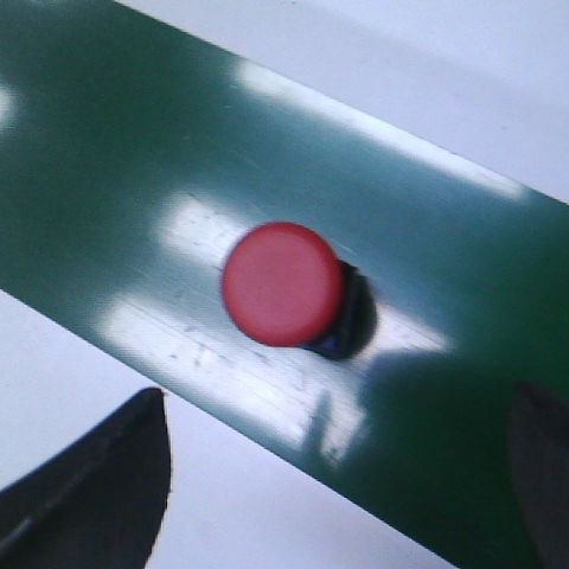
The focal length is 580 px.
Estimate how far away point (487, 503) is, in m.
0.23
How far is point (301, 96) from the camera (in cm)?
26.5
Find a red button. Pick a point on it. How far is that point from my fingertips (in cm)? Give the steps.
Where the fingertips would meet: pixel (352, 431), depth ≈ 11.7 cm
Red button: pixel (282, 275), depth ≈ 16.0 cm
Ahead = object depth - fingertip depth = 16.0 - 11.7 = 4.3 cm
Right of the fingertips ≈ -1.8 cm
Down from the fingertips ≈ -3.1 cm
Distance = sqrt(ahead^2 + right^2 + down^2) = sqrt(4.3^2 + (-1.8)^2 + (-3.1)^2) = 5.6 cm
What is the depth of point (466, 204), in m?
0.24
